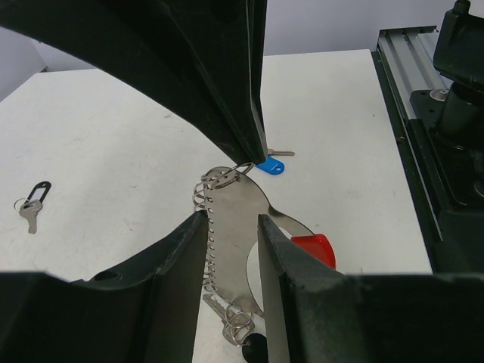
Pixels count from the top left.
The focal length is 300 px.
Sweeping the small metal key @ (29, 211) farther from the blue-tagged key @ (273, 166): fingers go on which side of the small metal key @ (29, 211), right or left, in the camera view?
Answer: right
If the blue-tagged key @ (273, 166) tows the small metal key @ (29, 211) behind it, which way is the pair heading in the image, left or right?
Answer: right
